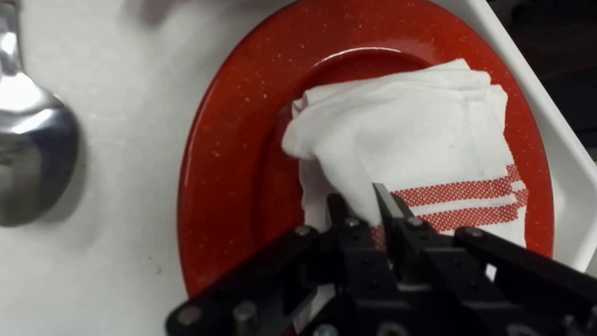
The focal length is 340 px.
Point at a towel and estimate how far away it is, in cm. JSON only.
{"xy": [401, 129], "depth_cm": 17.4}
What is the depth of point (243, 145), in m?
0.168
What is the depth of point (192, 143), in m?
0.156
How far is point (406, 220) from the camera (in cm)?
13.2
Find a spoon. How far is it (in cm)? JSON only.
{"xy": [38, 122], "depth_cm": 13.7}
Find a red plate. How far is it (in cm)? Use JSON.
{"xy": [328, 41], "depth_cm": 19.1}
